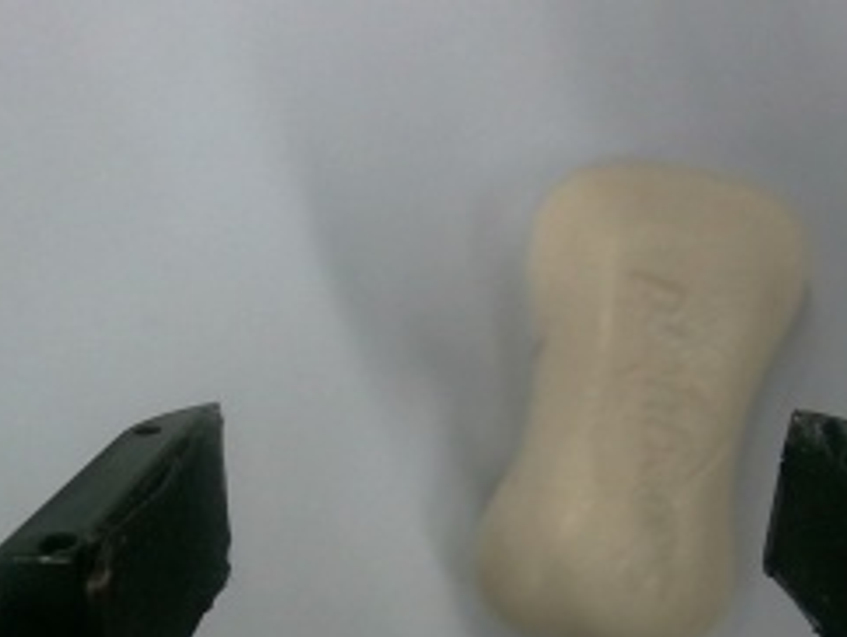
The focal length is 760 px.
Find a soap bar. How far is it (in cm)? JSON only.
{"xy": [642, 411], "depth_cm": 13.0}
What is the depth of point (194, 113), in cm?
15.4
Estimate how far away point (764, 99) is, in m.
0.152
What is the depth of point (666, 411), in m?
0.130
